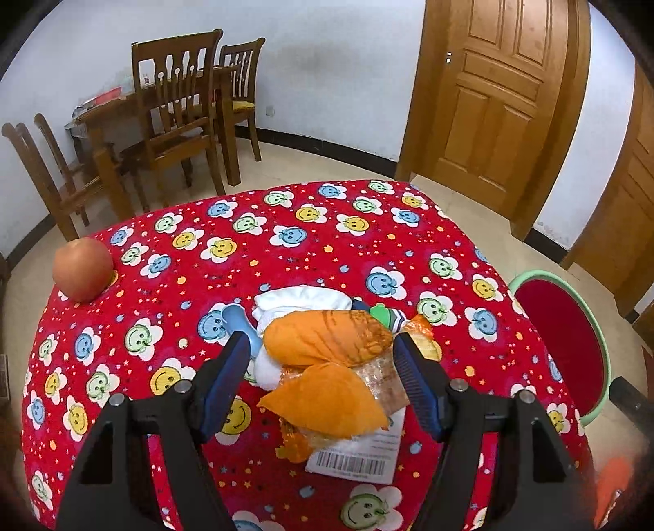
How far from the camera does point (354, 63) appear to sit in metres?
1.169

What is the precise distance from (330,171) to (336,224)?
1.453m

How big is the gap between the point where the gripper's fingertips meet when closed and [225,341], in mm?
86

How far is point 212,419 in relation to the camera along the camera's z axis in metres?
0.064

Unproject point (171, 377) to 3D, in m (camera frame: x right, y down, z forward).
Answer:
(-0.111, 0.078, 0.147)

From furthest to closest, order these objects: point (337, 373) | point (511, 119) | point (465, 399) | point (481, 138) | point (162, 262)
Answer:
point (481, 138)
point (511, 119)
point (162, 262)
point (337, 373)
point (465, 399)

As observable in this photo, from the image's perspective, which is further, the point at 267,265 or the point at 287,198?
the point at 287,198

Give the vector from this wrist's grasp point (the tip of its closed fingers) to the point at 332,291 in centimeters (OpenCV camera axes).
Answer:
(0.6, -2.0, 4.9)

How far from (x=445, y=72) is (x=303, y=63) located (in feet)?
3.141

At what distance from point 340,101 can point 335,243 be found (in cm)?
160.6

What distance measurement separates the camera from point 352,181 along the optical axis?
1.137 feet

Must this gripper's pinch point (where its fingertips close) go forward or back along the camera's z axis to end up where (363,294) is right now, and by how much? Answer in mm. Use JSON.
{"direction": "forward", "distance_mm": 79}

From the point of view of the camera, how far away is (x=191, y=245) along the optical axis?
0.788 ft

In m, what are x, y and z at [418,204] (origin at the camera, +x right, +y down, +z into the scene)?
(0.129, -0.091, 0.320)

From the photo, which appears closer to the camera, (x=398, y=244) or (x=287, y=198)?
(x=398, y=244)

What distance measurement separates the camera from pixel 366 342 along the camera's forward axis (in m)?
0.112

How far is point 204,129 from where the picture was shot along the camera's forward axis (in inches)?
38.14

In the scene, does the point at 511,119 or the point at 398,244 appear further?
the point at 511,119

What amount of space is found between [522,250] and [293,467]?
1.660 metres

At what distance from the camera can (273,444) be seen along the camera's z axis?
125 millimetres

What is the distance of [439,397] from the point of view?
0.068m

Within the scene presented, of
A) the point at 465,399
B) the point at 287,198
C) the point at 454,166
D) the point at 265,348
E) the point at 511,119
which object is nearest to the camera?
the point at 465,399

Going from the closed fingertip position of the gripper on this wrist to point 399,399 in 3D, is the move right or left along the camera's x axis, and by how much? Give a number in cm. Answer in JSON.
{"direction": "right", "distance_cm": 4.0}

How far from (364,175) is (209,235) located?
4.982ft

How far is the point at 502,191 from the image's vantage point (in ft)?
4.398

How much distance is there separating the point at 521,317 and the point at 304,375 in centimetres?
23.2

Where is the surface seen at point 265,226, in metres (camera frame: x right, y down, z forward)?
(-0.063, -0.048, 0.266)
